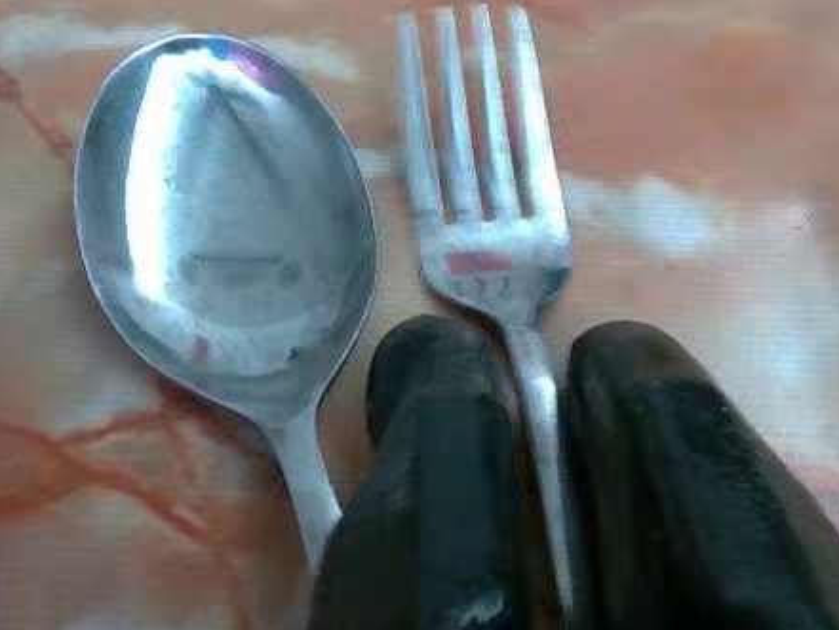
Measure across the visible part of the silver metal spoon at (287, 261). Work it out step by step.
Real size ≈ 4.0 cm
Edge pixels: (156, 368), (369, 196)
Apparent size = sqrt((369 - 156)^2 + (368 - 196)^2) = 274 px
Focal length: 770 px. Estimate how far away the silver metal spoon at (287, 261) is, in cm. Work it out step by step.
Depth = focal length * real size / apparent size = 770 * 4.0 / 274 = 11.2 cm
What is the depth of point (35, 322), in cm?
11.0
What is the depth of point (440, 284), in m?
0.112
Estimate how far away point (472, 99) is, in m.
0.133
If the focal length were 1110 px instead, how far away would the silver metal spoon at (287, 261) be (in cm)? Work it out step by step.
Depth = focal length * real size / apparent size = 1110 * 4.0 / 274 = 16.2 cm
